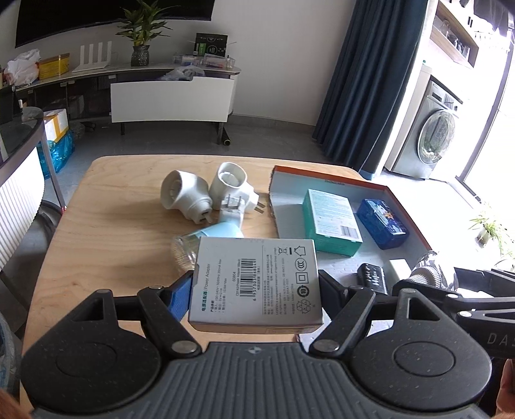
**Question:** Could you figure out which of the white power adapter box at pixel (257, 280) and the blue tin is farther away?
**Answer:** blue tin

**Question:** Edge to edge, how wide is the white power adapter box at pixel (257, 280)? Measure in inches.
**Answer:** 2.6

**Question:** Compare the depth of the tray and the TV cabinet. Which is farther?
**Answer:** TV cabinet

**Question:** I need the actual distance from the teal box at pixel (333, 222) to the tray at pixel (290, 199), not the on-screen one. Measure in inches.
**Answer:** 3.5

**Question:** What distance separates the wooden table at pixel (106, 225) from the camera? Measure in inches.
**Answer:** 10.2

